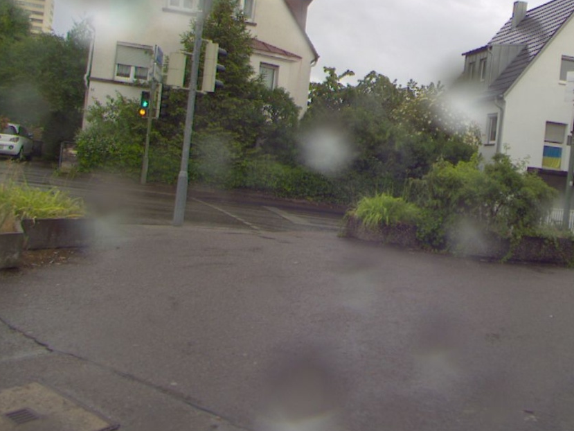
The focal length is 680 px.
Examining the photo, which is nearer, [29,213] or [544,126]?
[29,213]

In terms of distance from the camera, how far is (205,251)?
29.5 ft

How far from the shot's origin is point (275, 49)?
2691 centimetres

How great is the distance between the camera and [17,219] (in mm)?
7445

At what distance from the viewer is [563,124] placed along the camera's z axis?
29.0 meters

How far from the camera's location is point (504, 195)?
1134cm

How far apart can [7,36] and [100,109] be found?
60.2 ft

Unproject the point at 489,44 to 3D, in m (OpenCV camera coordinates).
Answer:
(9.43, -7.63, 30.49)

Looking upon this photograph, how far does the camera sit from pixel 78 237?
798 centimetres

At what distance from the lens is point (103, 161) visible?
2357cm

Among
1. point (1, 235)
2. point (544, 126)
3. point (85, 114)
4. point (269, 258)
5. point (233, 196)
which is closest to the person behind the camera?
point (1, 235)

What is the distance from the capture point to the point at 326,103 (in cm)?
3893

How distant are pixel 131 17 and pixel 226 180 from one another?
7349 millimetres

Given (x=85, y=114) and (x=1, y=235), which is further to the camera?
(x=85, y=114)

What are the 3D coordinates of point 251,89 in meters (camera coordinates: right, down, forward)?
(-1.21, -4.28, 24.40)

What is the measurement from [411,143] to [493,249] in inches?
558

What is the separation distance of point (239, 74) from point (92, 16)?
6127mm

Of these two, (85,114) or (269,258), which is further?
(85,114)

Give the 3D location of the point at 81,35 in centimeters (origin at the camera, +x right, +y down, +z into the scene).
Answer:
(-922, -789, 3229)

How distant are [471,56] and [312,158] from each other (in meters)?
12.9

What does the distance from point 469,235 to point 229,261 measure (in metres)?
4.78

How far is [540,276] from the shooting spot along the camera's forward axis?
31.5ft

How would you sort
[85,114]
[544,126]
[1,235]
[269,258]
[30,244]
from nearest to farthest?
1. [1,235]
2. [30,244]
3. [269,258]
4. [85,114]
5. [544,126]
